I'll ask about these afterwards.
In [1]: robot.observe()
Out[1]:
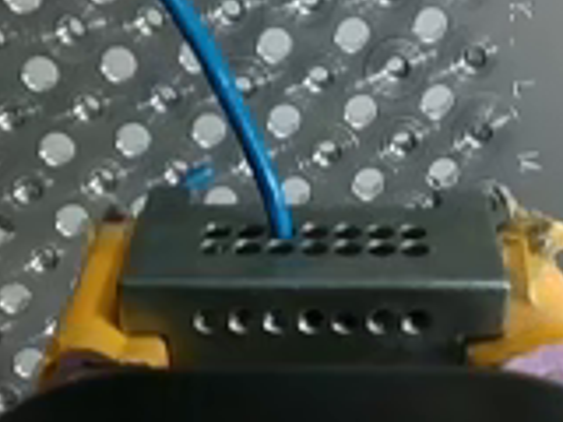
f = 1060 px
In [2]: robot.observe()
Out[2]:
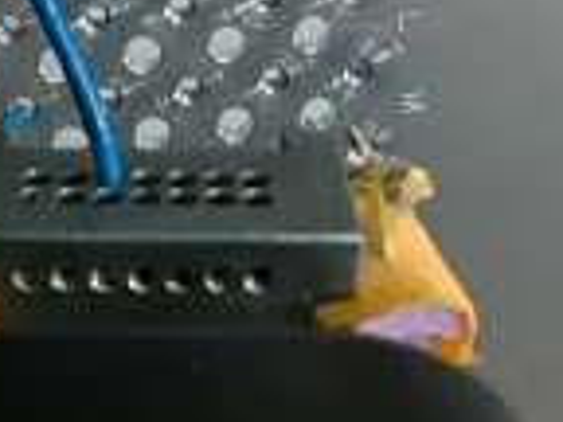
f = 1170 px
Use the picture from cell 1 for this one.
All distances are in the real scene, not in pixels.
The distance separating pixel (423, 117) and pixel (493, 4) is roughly thirty-seven millimetres.
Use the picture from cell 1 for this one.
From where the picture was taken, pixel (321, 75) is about two hundred ninety-nine millimetres away.
